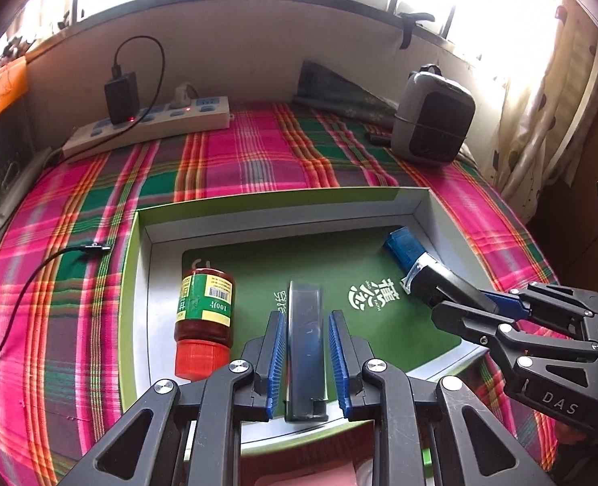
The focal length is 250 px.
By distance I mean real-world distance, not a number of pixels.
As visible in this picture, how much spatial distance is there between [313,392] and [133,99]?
37.8cm

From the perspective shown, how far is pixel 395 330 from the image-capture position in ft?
0.49

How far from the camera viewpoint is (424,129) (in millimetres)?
265

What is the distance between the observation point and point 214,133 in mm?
282

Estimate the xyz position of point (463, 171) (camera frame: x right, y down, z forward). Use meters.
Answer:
(0.283, -0.127, 0.349)

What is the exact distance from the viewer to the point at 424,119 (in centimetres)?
25.5

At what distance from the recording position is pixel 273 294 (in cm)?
15.5

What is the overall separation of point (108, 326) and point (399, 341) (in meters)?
0.19

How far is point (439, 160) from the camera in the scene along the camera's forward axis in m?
0.30

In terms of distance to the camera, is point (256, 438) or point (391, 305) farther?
point (391, 305)

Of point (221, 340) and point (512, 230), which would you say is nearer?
point (221, 340)

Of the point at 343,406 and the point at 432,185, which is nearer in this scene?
the point at 343,406

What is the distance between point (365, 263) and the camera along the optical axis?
182 mm

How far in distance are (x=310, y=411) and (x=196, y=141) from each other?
0.968ft

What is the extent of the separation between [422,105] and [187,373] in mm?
339

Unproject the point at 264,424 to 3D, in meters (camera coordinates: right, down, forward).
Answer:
(-0.019, 0.094, 0.103)

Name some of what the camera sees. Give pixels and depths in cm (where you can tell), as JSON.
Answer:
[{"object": "grey heater", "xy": [433, 117], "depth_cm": 25.2}, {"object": "dark flat bar", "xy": [304, 350], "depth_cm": 12.1}, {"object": "black cable", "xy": [38, 268]}, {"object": "blue USB gadget", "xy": [403, 248], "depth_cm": 17.7}, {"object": "red-capped bottle", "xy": [204, 318], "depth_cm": 10.6}, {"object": "shallow green box lid", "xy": [140, 295], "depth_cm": 12.6}]

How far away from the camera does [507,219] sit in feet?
0.94
